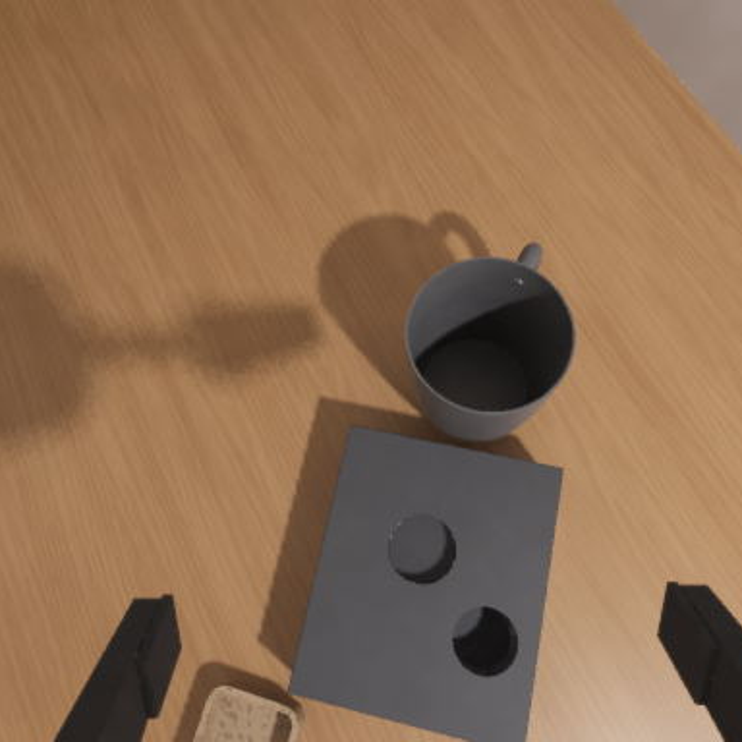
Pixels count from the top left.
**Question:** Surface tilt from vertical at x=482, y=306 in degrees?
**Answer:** 4°

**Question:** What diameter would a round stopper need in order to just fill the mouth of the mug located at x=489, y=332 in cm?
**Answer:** 7.2cm

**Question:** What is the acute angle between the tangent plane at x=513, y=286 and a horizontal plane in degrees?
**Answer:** 89°

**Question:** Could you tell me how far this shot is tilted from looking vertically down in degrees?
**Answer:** 18°

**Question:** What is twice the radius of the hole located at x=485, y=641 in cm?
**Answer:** 3.0cm

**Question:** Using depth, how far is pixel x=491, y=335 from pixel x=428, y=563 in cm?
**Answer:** 13.3cm

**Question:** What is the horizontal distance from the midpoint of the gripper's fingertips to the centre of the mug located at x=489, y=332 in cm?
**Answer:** 11.5cm

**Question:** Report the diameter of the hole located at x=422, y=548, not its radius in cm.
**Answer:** 3.3cm

